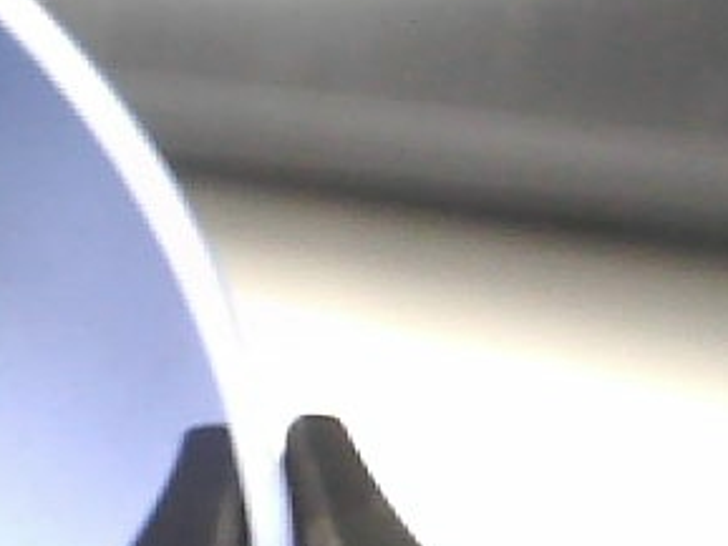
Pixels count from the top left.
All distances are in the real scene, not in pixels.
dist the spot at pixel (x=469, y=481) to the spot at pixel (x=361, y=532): 284 mm
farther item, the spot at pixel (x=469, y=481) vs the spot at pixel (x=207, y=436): the spot at pixel (x=469, y=481)
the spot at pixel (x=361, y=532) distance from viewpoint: 92 mm
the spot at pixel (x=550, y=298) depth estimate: 357 mm
